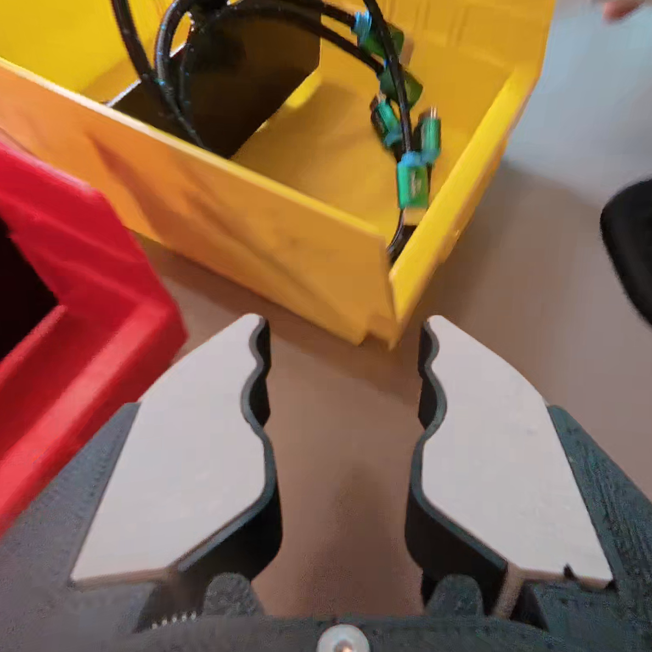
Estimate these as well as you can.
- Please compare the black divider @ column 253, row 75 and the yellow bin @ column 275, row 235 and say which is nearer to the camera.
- The yellow bin sits closer.
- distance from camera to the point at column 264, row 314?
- 24.7 cm from the camera.
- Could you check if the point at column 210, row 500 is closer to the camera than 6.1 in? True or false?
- True
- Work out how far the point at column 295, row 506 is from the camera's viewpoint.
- 19.8 cm, roughly.
